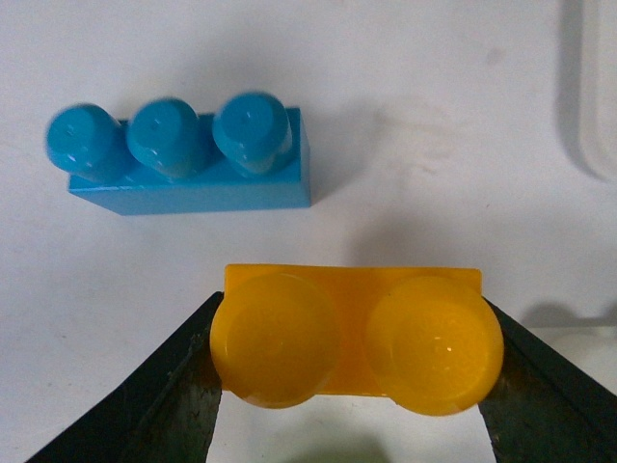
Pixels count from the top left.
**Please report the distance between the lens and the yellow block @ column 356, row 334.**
about 8.9 centimeters

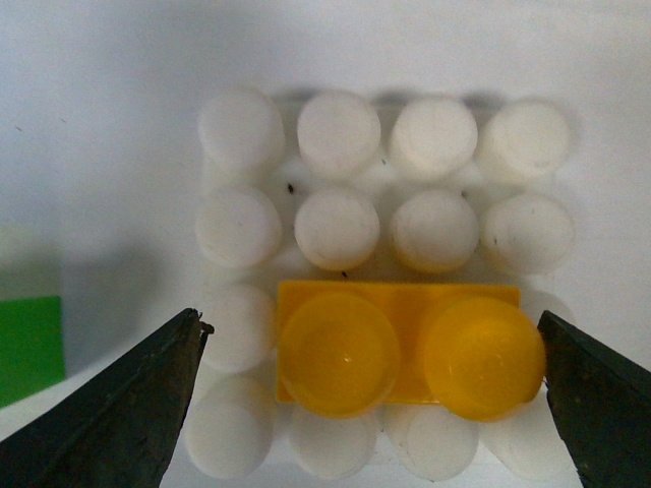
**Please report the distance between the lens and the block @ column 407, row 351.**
about 9.9 centimeters

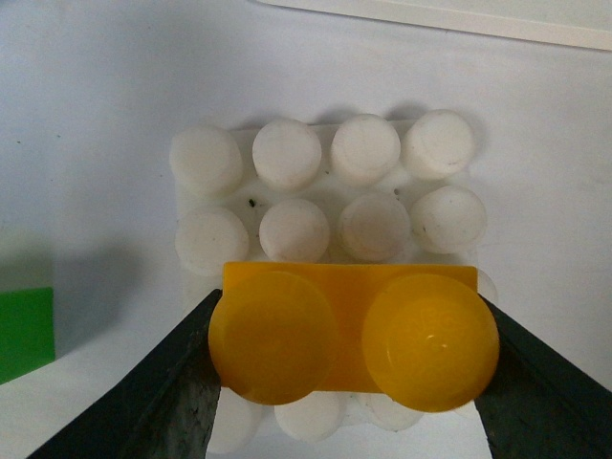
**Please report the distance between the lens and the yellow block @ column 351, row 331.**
about 8.9 centimeters

